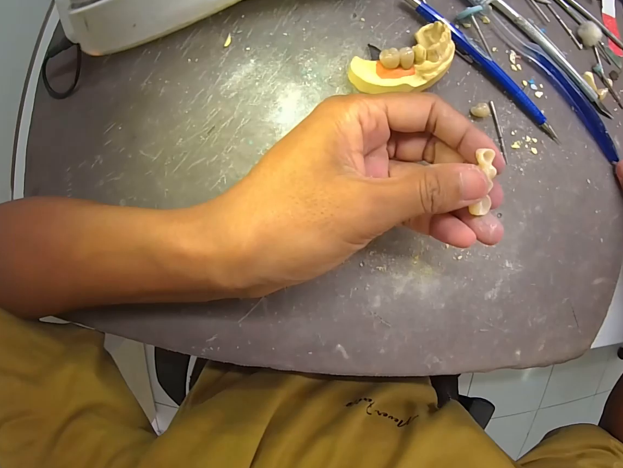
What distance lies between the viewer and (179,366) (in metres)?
0.45

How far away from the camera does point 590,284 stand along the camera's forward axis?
0.627 feet

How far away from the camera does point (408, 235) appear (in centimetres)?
18.9

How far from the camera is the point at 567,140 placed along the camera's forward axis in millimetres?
177

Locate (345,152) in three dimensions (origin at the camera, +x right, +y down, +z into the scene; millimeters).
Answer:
(13, -33, 132)

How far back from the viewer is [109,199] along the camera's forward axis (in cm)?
18.8

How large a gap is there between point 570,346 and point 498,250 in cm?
12.2

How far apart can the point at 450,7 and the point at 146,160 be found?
0.21 metres

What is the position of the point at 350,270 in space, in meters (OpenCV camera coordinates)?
(0.022, 0.021, 0.193)

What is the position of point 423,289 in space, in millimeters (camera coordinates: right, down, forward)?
(68, 35, 194)

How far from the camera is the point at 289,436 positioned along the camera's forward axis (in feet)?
0.59

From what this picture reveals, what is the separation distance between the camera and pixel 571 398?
1.12 metres

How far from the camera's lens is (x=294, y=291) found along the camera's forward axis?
0.639ft

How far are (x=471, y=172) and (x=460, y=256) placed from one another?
81mm

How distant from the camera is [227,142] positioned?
184 millimetres

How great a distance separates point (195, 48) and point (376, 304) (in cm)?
19.2

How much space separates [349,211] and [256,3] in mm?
152
